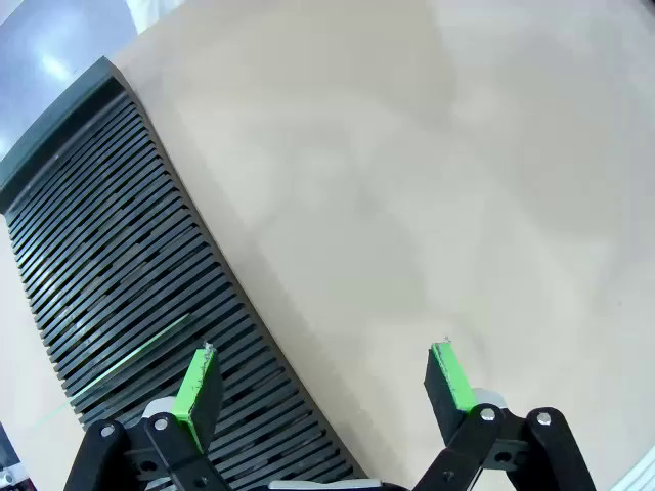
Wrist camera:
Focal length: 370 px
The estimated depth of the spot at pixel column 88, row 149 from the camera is 25.1 cm.
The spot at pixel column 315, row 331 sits 24.1 cm from the camera.
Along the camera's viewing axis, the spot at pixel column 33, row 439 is 24.3 cm out.
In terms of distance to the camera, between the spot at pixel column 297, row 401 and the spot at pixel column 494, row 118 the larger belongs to the spot at pixel column 494, row 118.
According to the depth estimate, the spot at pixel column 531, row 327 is 22.7 cm from the camera.
